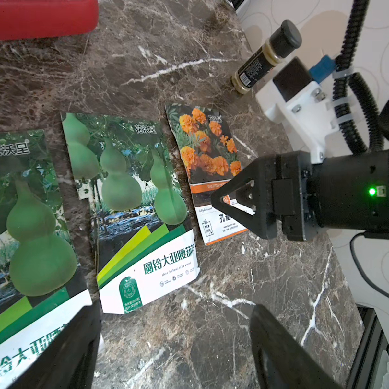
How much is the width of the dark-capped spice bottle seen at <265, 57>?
roughly 3.5 centimeters
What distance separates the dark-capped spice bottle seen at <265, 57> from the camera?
33.3 centimeters from the camera.
